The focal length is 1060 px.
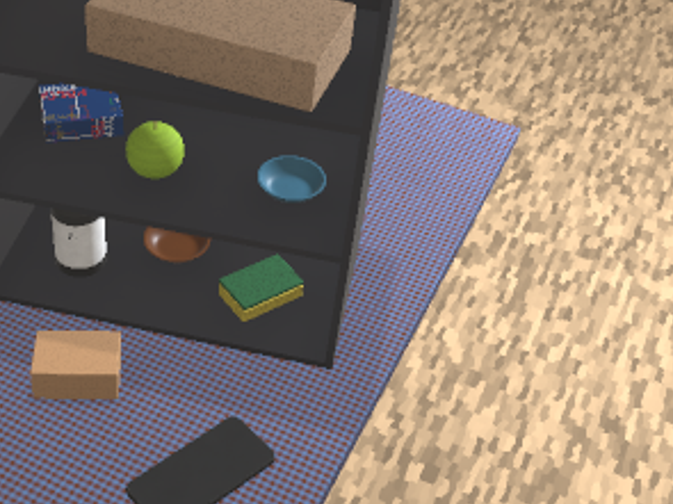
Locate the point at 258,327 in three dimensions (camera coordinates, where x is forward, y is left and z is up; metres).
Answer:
(1.251, 0.092, -0.089)

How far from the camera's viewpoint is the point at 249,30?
3.284 ft

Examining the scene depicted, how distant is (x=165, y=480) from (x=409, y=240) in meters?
0.492

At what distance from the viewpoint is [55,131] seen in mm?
1187

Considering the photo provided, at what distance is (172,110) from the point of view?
4.155 feet

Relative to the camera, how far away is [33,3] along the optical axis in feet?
3.609

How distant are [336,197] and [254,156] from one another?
4.47 inches

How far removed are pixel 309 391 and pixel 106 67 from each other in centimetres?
43.0

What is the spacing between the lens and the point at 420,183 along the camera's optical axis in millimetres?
1497

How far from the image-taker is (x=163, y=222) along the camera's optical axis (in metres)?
1.119

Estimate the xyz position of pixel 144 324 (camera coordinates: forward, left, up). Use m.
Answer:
(1.233, 0.226, -0.086)

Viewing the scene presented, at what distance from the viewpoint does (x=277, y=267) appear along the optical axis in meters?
1.290

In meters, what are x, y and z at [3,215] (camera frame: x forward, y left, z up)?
(1.253, 0.404, 0.044)

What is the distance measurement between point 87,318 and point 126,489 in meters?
0.250

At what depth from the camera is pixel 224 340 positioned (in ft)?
4.033

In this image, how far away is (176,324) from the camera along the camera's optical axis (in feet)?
4.064
